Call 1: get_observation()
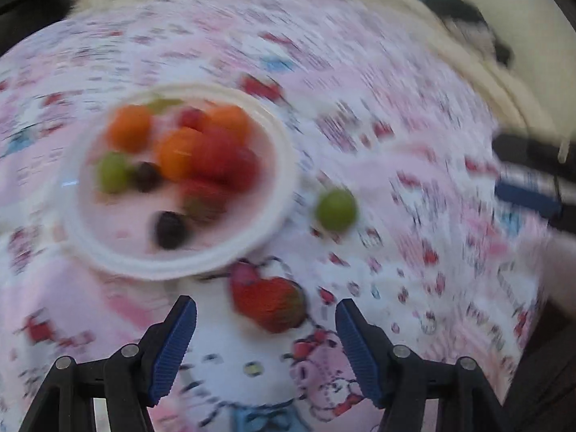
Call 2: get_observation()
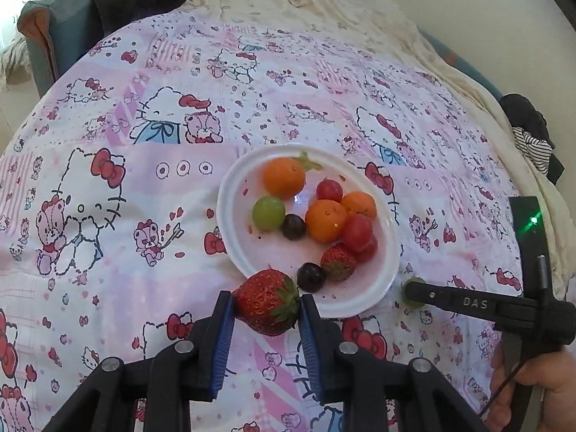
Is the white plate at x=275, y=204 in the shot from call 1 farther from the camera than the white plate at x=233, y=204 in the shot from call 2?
no
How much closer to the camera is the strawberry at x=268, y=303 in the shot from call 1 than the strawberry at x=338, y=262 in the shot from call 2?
7.8 centimeters
